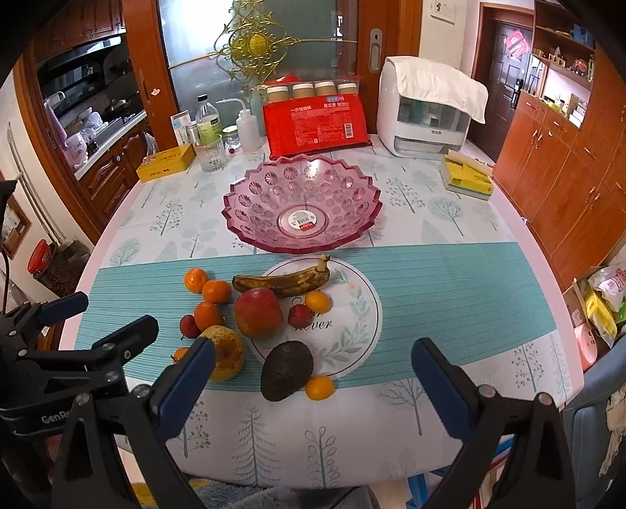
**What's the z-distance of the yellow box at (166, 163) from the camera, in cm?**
60.3 cm

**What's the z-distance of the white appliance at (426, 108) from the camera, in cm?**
50.6 cm

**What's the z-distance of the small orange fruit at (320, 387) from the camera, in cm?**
25.3 cm

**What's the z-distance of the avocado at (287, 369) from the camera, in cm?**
25.0 cm

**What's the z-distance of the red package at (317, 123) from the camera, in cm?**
57.5 cm

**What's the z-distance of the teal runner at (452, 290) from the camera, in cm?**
36.0 cm

